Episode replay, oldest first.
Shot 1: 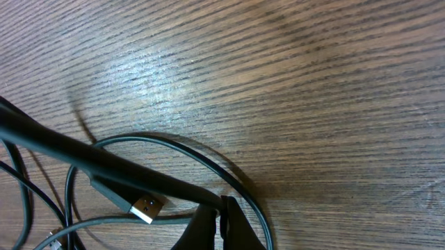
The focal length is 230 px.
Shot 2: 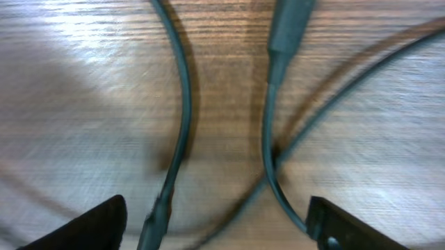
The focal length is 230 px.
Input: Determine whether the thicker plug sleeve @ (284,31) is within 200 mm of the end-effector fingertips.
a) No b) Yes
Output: b)
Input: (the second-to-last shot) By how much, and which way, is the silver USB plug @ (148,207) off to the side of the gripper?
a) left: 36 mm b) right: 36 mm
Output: a)
